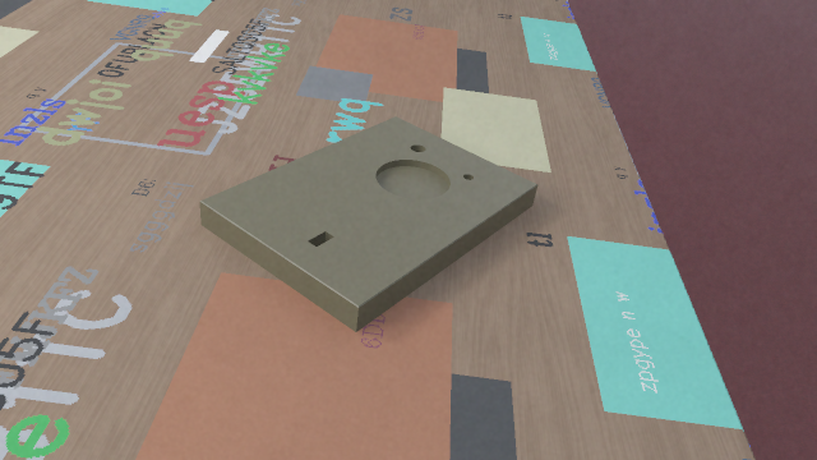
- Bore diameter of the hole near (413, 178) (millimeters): 42
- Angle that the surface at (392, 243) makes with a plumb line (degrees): 90
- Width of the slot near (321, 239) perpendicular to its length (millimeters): 6
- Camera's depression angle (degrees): 35
